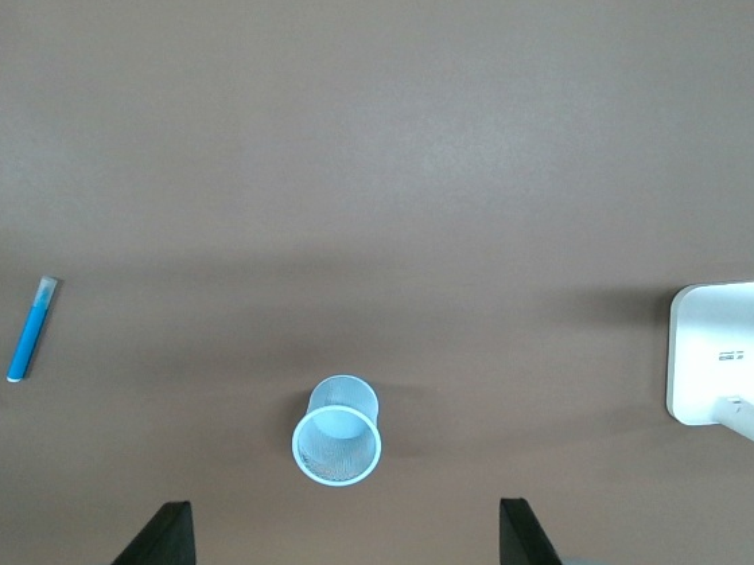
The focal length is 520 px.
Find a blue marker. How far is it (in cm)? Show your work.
Location: (38, 310)
Endpoints: (13, 381), (50, 277)
Size in pixels = sqrt((50 - 13)**2 + (381 - 277)**2) = 110 px
Physical size ~ 13.0 cm
Distance from the camera = focal length * physical size / size in pixels = 520 * 13.0 / 110 = 61.5 cm
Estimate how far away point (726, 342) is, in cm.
58.9
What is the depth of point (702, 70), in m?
0.535
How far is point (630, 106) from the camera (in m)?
0.543
